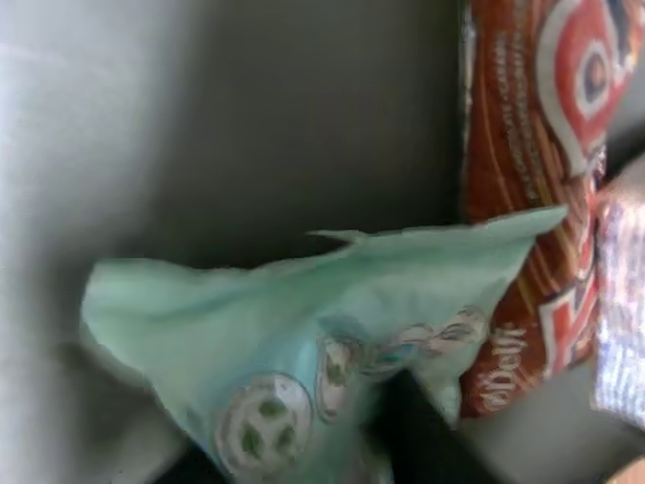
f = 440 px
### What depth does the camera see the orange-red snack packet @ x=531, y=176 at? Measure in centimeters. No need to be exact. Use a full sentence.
The estimated depth of the orange-red snack packet @ x=531, y=176 from the camera is 8 centimeters.

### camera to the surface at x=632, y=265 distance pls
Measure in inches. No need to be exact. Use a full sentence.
In this image, the depth of the surface at x=632, y=265 is roughly 4 inches.

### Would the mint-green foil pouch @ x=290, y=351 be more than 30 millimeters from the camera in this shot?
yes

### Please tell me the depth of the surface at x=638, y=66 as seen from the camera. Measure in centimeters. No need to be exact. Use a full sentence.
The surface at x=638, y=66 has a depth from the camera of 10 centimeters.

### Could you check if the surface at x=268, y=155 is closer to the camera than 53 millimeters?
no

